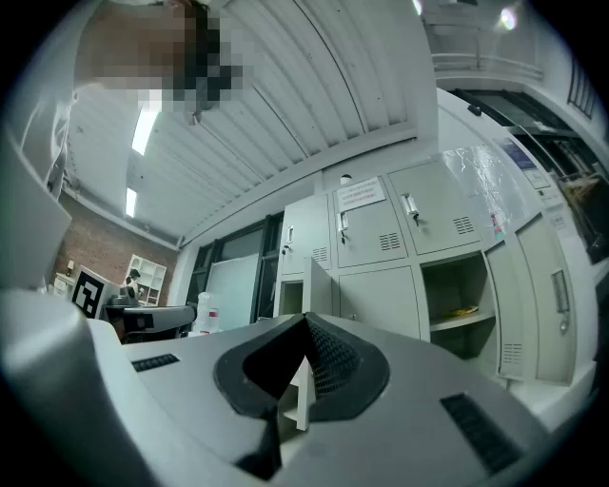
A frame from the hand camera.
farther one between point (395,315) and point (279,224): point (279,224)
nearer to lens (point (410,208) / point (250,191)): point (410,208)
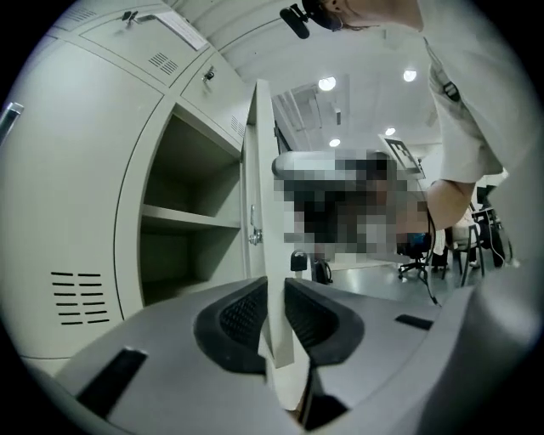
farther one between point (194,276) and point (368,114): point (368,114)
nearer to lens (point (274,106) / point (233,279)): point (233,279)
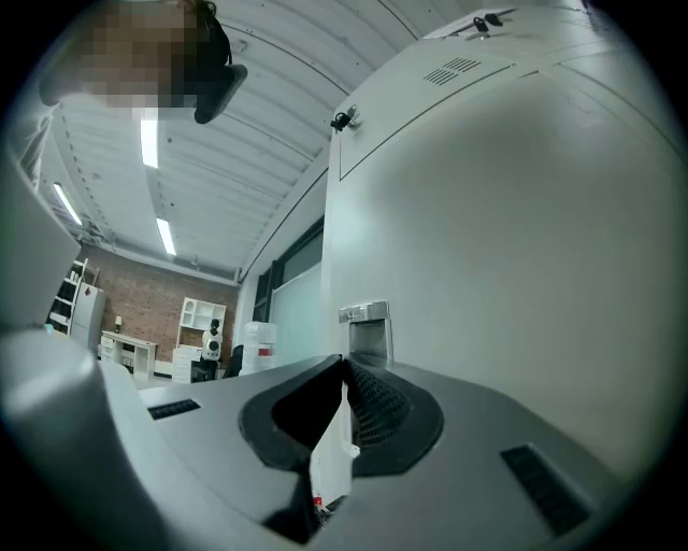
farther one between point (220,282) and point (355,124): point (220,282)
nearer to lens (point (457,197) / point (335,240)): point (457,197)
